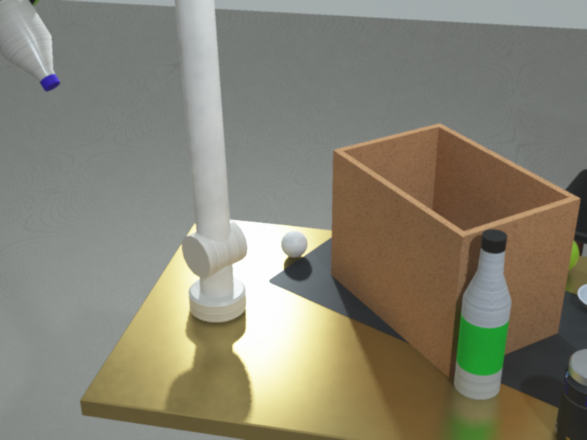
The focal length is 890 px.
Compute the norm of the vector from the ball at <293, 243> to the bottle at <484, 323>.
Roughly 1.4 feet.

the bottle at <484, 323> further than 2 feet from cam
Yes.

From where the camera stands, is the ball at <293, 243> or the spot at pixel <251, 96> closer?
The ball at <293, 243>.

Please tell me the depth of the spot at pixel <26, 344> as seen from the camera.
Roughly 8.9 feet.

